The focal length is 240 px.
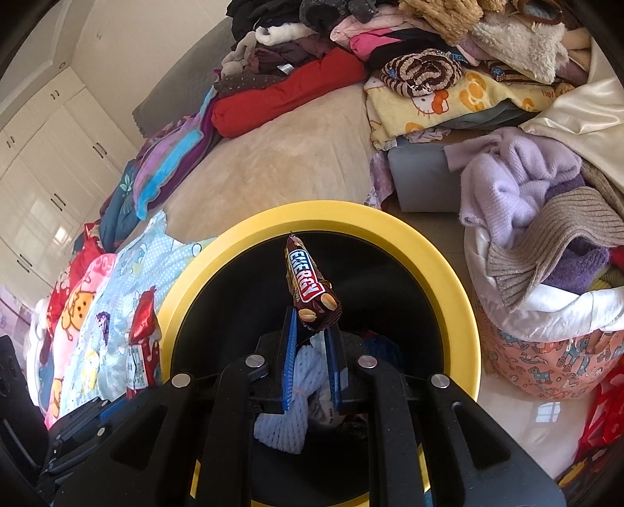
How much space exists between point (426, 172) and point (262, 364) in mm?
628

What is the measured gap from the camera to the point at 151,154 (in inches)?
26.29

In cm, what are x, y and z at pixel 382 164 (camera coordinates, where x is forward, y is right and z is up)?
(65.8, 21.8, 27.5)

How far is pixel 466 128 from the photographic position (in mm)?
446

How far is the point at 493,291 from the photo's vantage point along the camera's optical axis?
0.226 meters

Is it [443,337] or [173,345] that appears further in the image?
[173,345]

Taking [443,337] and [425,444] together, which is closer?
[425,444]

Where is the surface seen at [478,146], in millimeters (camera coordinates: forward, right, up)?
(379, 361, 236)

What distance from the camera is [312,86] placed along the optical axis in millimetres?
537

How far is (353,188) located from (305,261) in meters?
0.445

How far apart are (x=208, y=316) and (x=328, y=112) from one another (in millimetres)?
510

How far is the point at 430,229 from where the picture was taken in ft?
2.032

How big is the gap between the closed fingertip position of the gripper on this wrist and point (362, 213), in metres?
0.096

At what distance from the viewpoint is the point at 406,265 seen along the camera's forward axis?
0.517 feet

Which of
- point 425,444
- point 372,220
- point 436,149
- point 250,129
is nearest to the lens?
point 425,444

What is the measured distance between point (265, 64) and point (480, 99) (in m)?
0.635

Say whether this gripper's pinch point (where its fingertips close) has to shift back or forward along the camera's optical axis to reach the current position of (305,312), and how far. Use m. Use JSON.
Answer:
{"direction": "back", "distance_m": 0.022}

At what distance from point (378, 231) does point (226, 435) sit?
0.158 meters

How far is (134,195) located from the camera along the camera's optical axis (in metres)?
0.648

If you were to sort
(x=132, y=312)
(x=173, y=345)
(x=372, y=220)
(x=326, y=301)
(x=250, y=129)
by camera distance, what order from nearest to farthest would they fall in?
(x=326, y=301)
(x=372, y=220)
(x=173, y=345)
(x=132, y=312)
(x=250, y=129)

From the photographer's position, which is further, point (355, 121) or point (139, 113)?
point (139, 113)

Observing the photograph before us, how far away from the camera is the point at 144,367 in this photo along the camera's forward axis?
10.1 cm

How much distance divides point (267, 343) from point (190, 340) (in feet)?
0.551

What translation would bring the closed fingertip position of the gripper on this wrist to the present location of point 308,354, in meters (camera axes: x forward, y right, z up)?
(0.174, -0.003, -0.096)

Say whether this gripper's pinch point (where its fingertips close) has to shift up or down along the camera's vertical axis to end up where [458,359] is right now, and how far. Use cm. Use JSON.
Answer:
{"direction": "down", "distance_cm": 1.9}

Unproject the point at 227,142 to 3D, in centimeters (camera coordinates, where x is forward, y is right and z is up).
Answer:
(71.7, -28.3, 38.8)

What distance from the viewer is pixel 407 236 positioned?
6.10 inches
